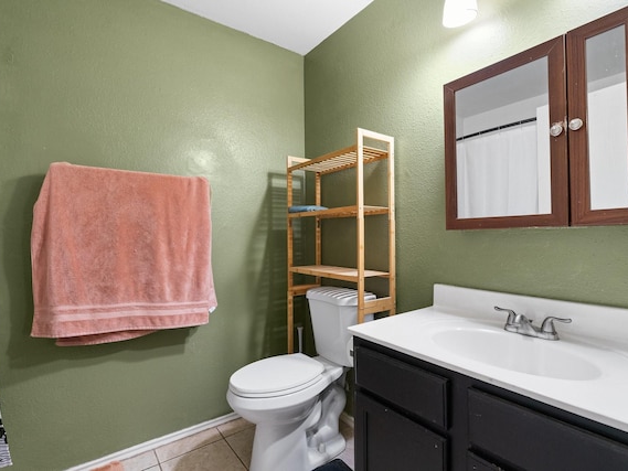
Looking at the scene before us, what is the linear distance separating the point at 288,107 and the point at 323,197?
67cm

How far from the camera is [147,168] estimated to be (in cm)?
162

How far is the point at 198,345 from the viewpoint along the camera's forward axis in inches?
69.2

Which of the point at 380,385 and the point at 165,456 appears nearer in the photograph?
the point at 380,385

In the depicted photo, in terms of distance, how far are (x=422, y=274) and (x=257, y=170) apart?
46.0 inches

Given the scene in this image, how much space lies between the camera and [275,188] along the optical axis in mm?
2062

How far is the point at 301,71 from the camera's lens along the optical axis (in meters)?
2.19

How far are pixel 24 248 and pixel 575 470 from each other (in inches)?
77.5

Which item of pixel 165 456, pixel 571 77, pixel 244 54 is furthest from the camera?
pixel 244 54

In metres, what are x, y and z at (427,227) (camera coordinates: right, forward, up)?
(0.52, 1.45, 0.04)

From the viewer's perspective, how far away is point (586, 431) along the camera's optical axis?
0.61 m

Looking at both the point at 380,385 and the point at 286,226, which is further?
the point at 286,226

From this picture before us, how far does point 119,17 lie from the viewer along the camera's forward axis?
1.55m

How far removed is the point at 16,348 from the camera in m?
1.32

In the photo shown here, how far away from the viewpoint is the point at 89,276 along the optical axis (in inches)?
54.2

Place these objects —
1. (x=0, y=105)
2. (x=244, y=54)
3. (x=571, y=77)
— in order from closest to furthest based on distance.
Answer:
(x=571, y=77) → (x=0, y=105) → (x=244, y=54)

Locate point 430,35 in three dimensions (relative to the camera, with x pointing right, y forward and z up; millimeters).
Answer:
(530, 1432, 908)

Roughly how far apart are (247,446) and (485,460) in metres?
1.32

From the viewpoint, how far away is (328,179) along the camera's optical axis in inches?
79.9

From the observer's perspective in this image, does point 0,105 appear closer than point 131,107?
Yes

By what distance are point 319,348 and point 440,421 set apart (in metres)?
0.95

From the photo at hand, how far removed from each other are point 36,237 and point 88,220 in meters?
0.20

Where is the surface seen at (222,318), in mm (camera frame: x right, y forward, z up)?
(-549, 1846, -494)
